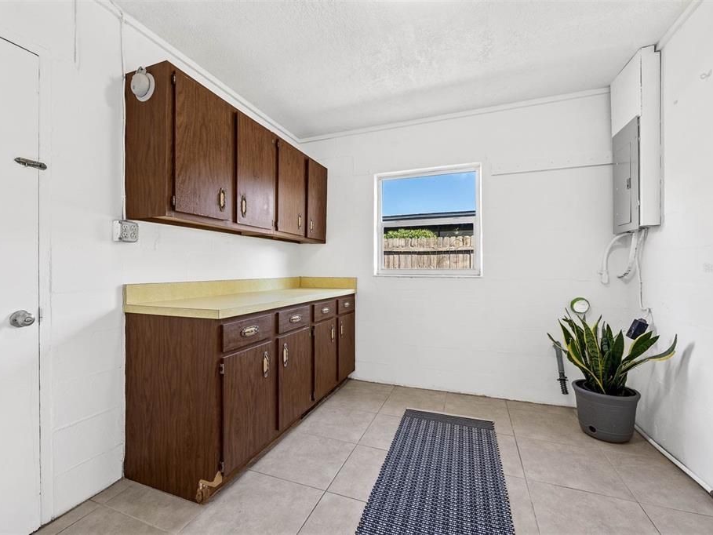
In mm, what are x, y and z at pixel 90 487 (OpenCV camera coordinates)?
(-1357, 1119, 1650)

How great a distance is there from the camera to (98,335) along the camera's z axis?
1699 millimetres

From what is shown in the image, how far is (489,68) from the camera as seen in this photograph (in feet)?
8.08

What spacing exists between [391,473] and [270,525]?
2.34 ft

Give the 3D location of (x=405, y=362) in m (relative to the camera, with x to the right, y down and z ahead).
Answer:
(0.47, 0.93, 3.30)

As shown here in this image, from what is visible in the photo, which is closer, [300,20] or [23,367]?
[23,367]

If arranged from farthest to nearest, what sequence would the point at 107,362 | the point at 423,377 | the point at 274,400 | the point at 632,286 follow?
1. the point at 423,377
2. the point at 632,286
3. the point at 274,400
4. the point at 107,362

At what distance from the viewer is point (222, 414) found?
5.45ft

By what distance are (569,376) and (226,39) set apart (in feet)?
11.7

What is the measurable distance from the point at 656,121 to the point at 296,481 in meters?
3.18

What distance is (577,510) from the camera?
64.1 inches

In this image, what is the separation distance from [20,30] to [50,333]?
1.35 meters

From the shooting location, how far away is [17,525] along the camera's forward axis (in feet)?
4.50

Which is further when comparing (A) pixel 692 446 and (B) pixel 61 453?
(A) pixel 692 446

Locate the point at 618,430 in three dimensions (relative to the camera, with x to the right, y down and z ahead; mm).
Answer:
(1704, 1063, 2230)

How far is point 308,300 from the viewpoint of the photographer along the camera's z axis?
2.50 m

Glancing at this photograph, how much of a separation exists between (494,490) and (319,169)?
117 inches

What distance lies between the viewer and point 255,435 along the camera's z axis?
1.91 meters

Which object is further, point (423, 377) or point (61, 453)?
point (423, 377)

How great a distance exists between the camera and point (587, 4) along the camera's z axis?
74.1 inches

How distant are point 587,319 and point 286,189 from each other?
2739mm

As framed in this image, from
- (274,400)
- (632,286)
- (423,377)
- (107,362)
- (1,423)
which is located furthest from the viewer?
(423,377)

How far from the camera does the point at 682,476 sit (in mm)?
1906
